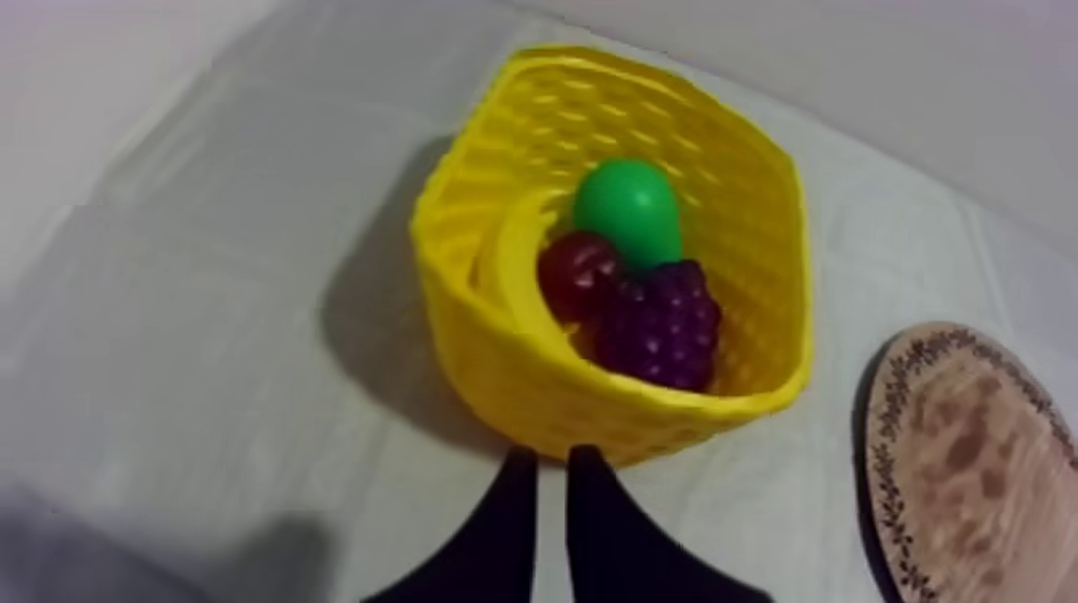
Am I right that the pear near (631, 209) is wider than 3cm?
yes
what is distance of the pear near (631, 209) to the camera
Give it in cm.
It's 36.3cm away.
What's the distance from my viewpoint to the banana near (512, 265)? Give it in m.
0.353m or so.
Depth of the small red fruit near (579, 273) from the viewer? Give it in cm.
34.5cm from the camera.
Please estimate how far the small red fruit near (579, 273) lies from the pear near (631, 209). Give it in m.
My estimate is 0.054m.
